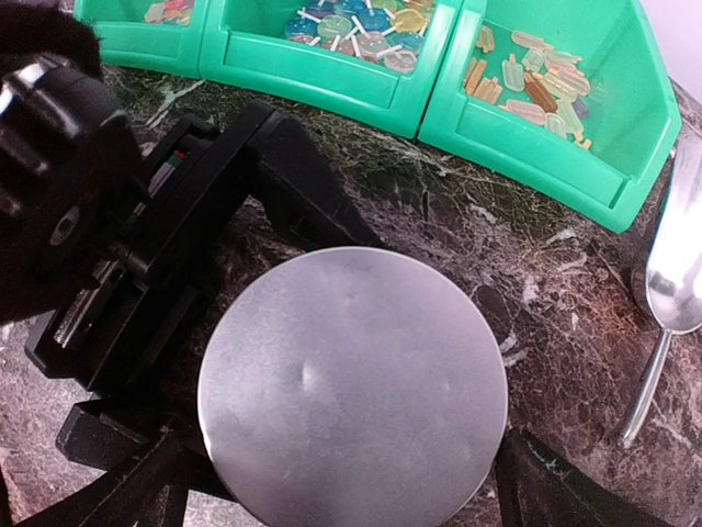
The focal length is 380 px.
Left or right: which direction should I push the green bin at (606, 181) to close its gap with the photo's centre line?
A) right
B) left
B
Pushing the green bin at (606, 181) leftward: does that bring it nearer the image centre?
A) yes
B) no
A
